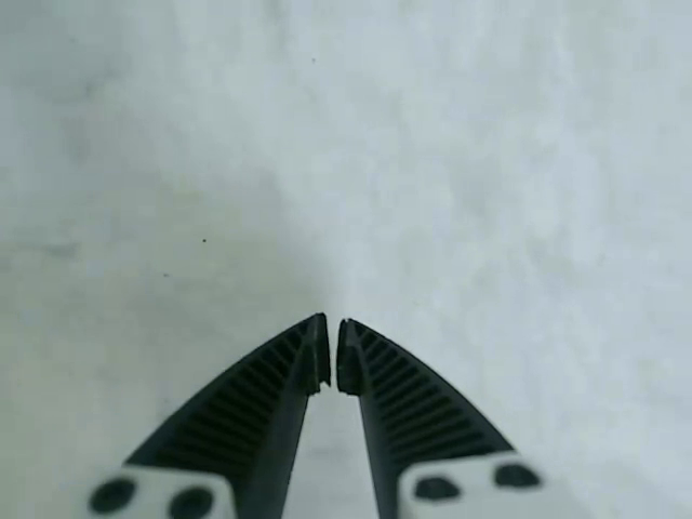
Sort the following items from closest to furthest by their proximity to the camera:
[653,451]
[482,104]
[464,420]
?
1. [464,420]
2. [482,104]
3. [653,451]

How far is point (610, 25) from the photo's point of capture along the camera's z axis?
4.27 inches

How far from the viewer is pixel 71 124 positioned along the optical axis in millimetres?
122

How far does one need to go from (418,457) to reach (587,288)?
71 millimetres

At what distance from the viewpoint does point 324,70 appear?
11.5 cm

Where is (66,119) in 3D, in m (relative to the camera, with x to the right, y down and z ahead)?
(-0.072, -0.035, 0.122)

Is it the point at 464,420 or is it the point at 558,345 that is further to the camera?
the point at 558,345

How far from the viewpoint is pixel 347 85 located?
0.115 metres

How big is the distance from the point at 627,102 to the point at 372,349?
8.2 cm

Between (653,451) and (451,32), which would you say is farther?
(653,451)

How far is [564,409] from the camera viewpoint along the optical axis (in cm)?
13.8

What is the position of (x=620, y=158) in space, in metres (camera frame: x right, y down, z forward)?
(0.063, -0.024, 0.117)

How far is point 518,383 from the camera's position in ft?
0.447

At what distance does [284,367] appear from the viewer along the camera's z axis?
108 millimetres

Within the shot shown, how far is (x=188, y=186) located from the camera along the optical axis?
125 mm

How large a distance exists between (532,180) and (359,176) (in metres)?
0.042

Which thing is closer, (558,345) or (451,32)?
(451,32)

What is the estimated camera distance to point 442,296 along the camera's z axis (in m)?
0.130

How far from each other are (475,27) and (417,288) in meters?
0.064

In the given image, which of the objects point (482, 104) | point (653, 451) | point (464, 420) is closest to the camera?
point (464, 420)

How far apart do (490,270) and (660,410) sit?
0.210 ft

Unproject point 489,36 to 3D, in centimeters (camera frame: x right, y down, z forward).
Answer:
(3.0, -5.0, 11.0)

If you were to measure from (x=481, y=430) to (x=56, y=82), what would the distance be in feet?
0.411
